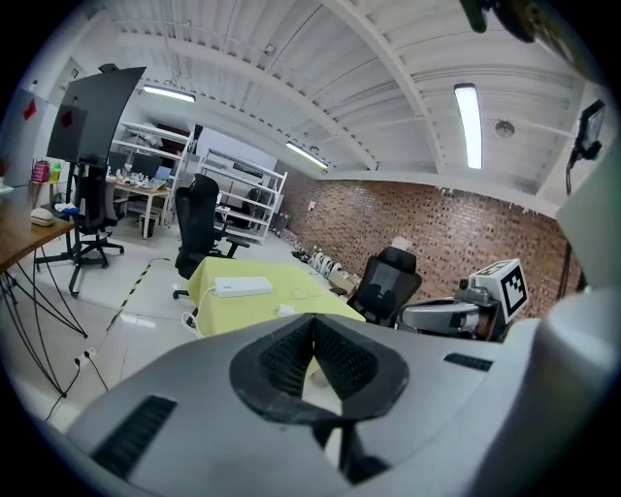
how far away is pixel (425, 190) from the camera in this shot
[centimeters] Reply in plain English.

From the lens, pixel (425, 190) is about 216 centimetres away.

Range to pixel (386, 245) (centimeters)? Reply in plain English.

The estimated depth of pixel (386, 245) from the camera is 259 centimetres.

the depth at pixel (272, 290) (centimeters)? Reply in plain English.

In camera coordinates, pixel (272, 290) has a depth of 61 centimetres.

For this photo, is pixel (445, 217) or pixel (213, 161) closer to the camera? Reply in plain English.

Comparing how far pixel (445, 217) and pixel (213, 161) are from the camera, the nearer is pixel (445, 217).

